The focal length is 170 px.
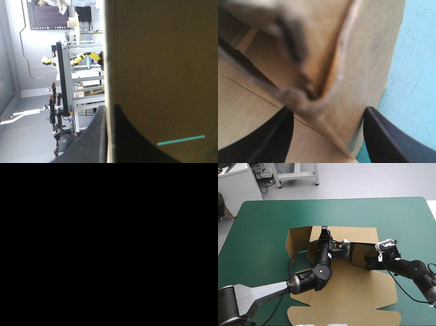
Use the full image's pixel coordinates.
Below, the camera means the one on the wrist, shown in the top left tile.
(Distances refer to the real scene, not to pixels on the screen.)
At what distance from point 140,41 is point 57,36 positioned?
202.92 inches

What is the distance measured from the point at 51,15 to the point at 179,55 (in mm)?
5170

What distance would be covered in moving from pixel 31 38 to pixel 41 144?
2946 mm

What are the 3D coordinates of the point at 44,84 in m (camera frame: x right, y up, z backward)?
(-1.917, -0.366, -5.160)

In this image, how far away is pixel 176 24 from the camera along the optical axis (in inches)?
4.95

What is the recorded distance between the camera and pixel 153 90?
13.7cm

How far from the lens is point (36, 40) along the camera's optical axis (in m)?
4.804

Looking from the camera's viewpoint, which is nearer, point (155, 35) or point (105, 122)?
point (105, 122)

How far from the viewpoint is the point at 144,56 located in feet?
0.423

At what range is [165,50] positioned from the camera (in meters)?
0.129

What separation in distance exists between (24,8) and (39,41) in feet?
3.003

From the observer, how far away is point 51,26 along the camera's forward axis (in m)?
4.829

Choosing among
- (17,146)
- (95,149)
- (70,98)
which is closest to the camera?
(95,149)

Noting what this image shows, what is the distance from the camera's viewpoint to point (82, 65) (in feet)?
14.735

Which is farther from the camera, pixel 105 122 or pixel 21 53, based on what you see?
pixel 21 53

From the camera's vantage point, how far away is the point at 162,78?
0.442 feet

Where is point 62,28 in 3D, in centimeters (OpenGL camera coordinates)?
(-131.7, 130.2, -493.3)
